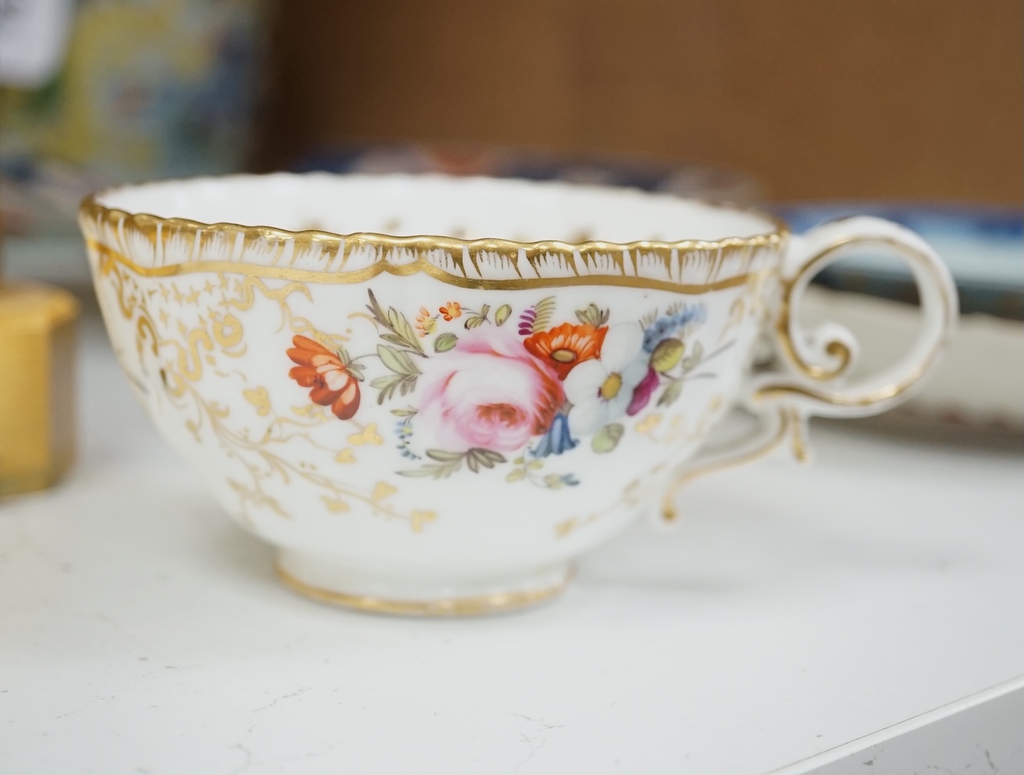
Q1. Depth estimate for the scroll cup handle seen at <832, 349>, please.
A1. I'd say 0.255 meters.

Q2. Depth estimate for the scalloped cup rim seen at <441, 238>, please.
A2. I'd say 0.212 meters.

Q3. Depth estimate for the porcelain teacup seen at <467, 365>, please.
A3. I'd say 0.217 meters.

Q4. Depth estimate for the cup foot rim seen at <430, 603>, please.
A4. I'd say 0.238 meters.

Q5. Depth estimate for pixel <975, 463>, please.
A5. I'd say 0.318 meters.

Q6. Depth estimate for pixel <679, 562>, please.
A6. I'd say 0.267 meters.

